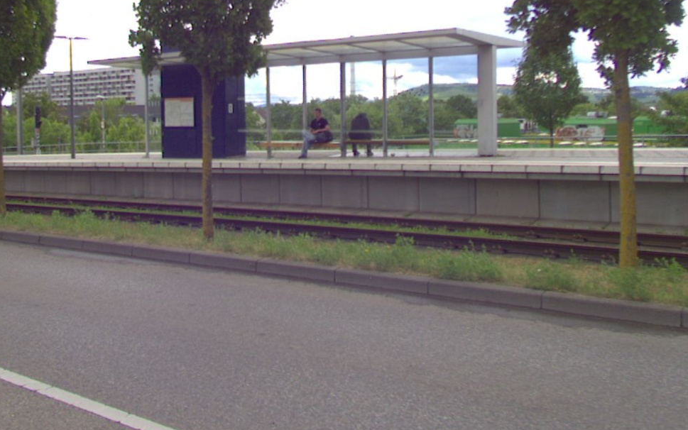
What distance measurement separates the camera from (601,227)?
12910 mm

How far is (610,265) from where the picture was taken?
404 inches

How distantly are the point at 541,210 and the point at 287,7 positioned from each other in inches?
247

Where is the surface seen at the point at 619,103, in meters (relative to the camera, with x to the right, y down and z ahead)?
(2.71, -1.10, 7.40)

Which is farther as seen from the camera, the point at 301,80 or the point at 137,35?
the point at 301,80

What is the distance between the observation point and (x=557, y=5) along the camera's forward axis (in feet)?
23.5

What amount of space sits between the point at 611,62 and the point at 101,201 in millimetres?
15749

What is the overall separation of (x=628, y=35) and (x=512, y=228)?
19.5ft

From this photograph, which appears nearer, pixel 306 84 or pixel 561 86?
pixel 306 84

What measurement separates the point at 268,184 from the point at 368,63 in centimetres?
383

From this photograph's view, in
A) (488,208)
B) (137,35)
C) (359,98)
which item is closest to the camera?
(137,35)

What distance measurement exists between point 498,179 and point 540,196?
2.88 feet

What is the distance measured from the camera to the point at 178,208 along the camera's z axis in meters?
17.7

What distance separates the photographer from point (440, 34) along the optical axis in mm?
14125

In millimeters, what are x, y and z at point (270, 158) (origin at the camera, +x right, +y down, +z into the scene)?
(-2032, -1501, 19338)

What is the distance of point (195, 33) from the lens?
9.18 m

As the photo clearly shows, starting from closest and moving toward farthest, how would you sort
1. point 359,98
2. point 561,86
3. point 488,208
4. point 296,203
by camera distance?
point 488,208, point 296,203, point 359,98, point 561,86

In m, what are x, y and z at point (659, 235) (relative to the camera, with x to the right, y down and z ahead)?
(4.92, 0.27, 12.08)

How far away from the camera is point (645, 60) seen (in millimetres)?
7126

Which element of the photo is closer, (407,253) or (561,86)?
(407,253)

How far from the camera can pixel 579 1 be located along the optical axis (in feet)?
23.4

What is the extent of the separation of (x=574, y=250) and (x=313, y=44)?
7.55m

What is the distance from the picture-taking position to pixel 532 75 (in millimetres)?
27623
